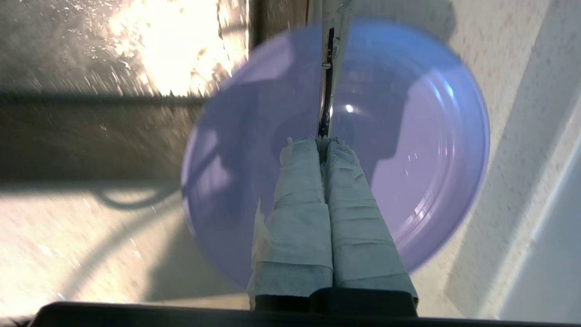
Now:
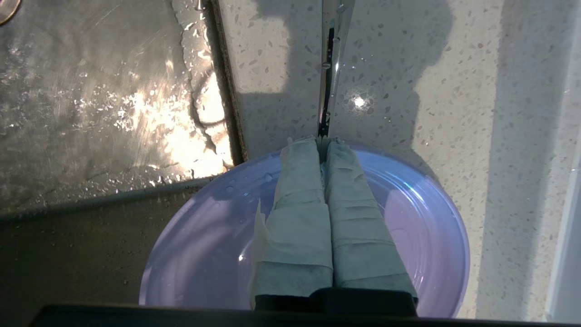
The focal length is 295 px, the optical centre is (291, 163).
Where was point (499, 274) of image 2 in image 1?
[498, 204]
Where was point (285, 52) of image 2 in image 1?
out of view
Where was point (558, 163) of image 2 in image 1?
out of view
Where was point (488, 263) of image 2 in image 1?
[489, 193]
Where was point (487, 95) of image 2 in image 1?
[530, 25]
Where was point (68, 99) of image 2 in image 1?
out of view
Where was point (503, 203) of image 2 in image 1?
[518, 134]
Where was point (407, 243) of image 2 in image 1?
[429, 156]
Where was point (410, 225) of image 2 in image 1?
[437, 137]
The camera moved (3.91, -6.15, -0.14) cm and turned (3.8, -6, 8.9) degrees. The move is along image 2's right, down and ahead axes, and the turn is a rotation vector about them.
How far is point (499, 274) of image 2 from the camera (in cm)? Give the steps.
In image 1: (498, 204)
Lens distortion: small
Corrected for the turn = (498, 204) rotated by (-3.8, 6, -8.9) degrees = (556, 190)
Shift in y = 190 - 274 = -84 px
Pixels from centre = 190 - 163 = 27 px
Depth = (focal length * move down - pixels from centre * move ahead) / shift = (295 * (-6.15) - 27 * (-0.14)) / (-84) = (-1814.25 - (-3.78)) / (-84) = -1810.47 / (-84) = 21.6 cm
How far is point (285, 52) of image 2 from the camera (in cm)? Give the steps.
In image 1: out of view, so can't triangulate
Depth by eye: about 16.4 cm
